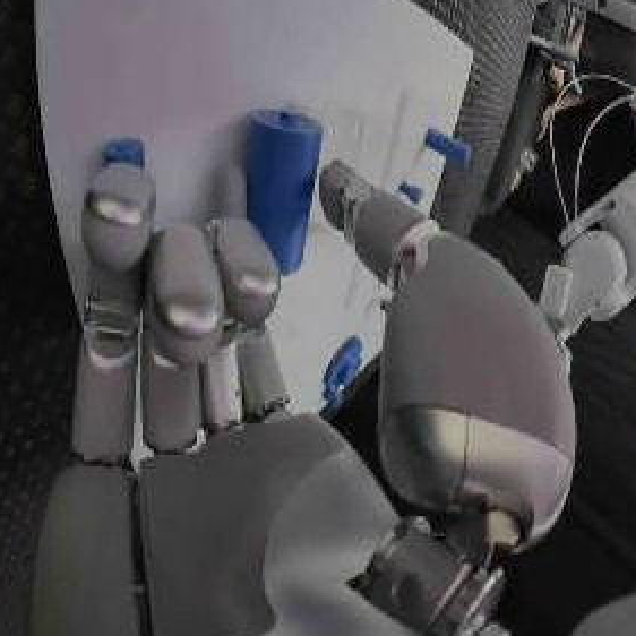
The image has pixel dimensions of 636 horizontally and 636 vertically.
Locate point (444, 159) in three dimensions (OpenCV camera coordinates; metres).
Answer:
(0.158, -0.147, 0.331)

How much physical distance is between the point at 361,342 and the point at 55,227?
325mm

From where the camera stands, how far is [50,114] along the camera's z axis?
0.063 m

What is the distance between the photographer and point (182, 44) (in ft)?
0.269

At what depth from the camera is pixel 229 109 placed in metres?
0.111

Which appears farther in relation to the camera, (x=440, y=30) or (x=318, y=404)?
(x=318, y=404)

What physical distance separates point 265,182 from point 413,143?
6.83 inches

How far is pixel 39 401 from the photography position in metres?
0.112

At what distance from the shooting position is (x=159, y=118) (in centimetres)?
9.2

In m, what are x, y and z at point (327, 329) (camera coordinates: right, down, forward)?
(0.009, 0.009, 0.292)

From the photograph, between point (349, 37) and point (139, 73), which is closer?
point (139, 73)

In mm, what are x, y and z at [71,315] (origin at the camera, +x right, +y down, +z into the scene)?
(-108, 4, 108)

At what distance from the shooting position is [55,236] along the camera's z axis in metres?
0.087

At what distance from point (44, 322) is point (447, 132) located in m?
0.365

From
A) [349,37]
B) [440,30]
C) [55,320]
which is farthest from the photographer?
[440,30]

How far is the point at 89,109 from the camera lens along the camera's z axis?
0.071 m

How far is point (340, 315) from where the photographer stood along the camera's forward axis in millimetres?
300

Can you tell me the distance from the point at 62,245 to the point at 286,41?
117mm

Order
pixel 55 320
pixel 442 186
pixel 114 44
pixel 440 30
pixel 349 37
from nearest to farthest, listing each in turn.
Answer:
1. pixel 114 44
2. pixel 55 320
3. pixel 349 37
4. pixel 440 30
5. pixel 442 186

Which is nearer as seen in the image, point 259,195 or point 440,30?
point 259,195

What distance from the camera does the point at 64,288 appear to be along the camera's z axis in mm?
100

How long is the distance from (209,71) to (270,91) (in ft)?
0.108

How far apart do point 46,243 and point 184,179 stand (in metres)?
0.061
